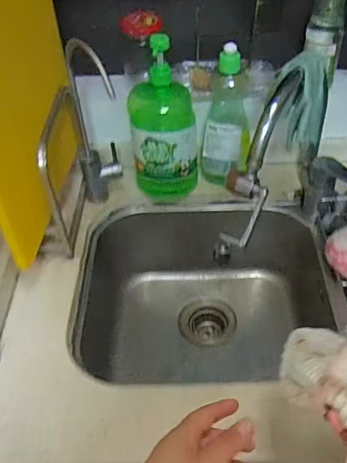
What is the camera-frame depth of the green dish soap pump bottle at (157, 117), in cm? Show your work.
Opposite edges: (151, 35), (172, 201)
Real size across the line of sight ≈ 28.9 cm
Size in pixels = sqrt((172 - 151)^2 + (201 - 35)^2) = 167 px
Focal length ≈ 460 px
Depth = focal length * real size / size in pixels = 460 * 28.9 / 167 = 79.6 cm
